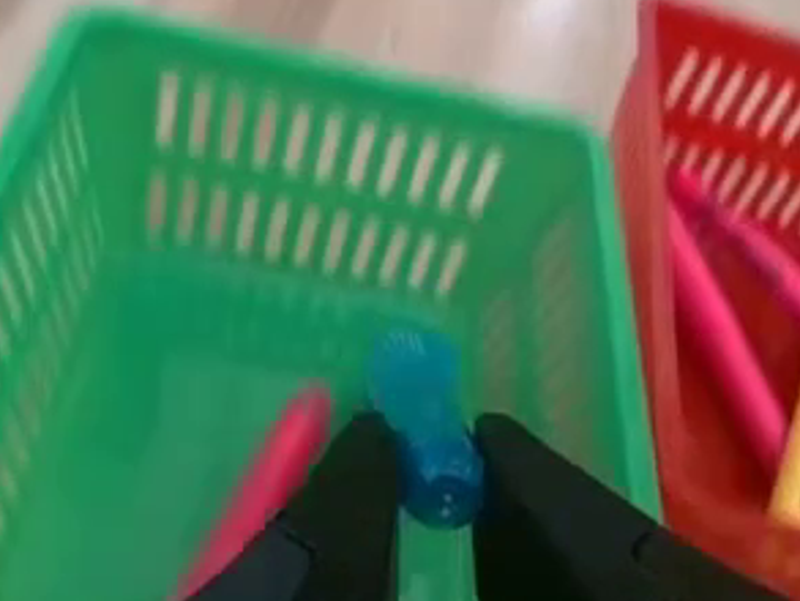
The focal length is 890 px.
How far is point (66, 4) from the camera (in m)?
0.264
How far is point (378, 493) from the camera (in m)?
0.082
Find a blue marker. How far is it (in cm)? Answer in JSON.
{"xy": [416, 386], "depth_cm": 11.4}
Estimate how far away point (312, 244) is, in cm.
20.9
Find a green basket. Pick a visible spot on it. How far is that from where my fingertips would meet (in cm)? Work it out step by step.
Where the fingertips would meet: pixel (441, 463), depth ≈ 11.0 cm
Green basket: pixel (252, 200), depth ≈ 20.2 cm
Forward = object depth − fingertip depth = 20.2 − 11.0 = 9.2 cm
Right of the fingertips ≈ -3.4 cm
Down from the fingertips ≈ -4.4 cm
Distance = √(forward² + right² + down²) = √(9.2² + (-3.4)² + (-4.4)²) = 10.7 cm
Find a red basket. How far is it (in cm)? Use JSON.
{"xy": [749, 110], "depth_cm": 24.4}
